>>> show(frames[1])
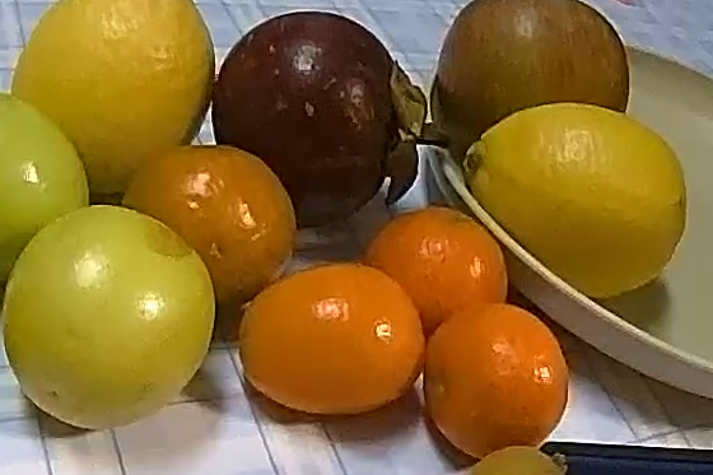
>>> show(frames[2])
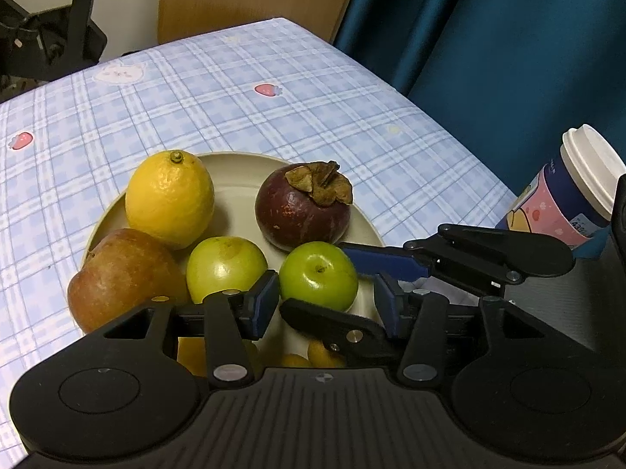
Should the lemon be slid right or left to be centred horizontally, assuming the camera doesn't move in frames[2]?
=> right
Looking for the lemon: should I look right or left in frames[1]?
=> right
